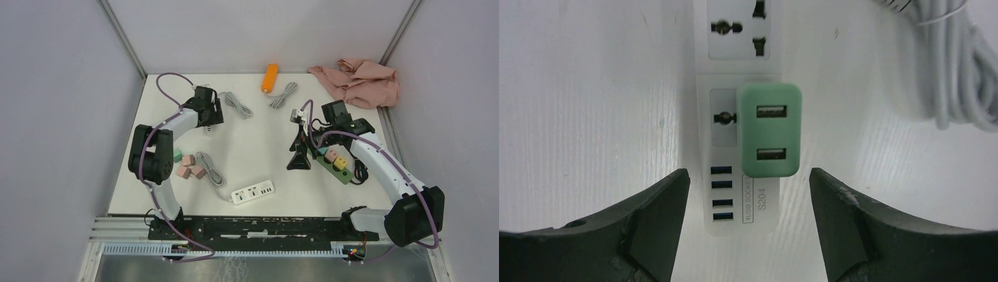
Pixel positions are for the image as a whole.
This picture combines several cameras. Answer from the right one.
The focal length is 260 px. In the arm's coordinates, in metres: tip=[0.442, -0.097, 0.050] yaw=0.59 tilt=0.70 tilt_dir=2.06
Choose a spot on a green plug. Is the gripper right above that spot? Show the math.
Green plug: at (770, 131)
Spot straight below the gripper: (748, 170)
Offset right in the image ≈ 0.006 m
Offset up in the image ≈ 0.031 m
Image right, in the arm's axes = (cos(yaw), sin(yaw)) = (cos(0.59), sin(0.59)) = (0.831, 0.556)
Image up, in the arm's axes = (-sin(yaw), cos(yaw)) = (-0.556, 0.831)
Move = offset right · image right + offset up · image up = 0.006 · (0.831, 0.556) + 0.031 · (-0.556, 0.831) = (-0.012, 0.029) m
Goal = tip + move = (0.442, -0.097) + (-0.012, 0.029) = (0.430, -0.068) m
Distance to move = √((-0.012)² + 0.029²) = 0.031 m
Lined up (within 0.02 m)? 0.031 ≥ 0.02, so no
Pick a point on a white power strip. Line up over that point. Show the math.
White power strip: at (734, 206)
Spot straight below the gripper: (748, 170)
Offset right in the image ≈ -0.009 m
Offset up in the image ≈ -0.024 m
Image right, in the arm's axes = (cos(yaw), sin(yaw)) = (cos(0.59), sin(0.59)) = (0.831, 0.556)
Image up, in the arm's axes = (-sin(yaw), cos(yaw)) = (-0.556, 0.831)
Move = offset right · image right + offset up · image up = -0.009 · (0.831, 0.556) + (-0.024) · (-0.556, 0.831) = (0.006, -0.025) m
Goal = tip + move = (0.442, -0.097) + (0.006, -0.025) = (0.448, -0.122) m
Distance to move = √(0.006² + (-0.025)²) = 0.026 m
Already lined up (within 0.02 m)? 0.026 ≥ 0.02, so no
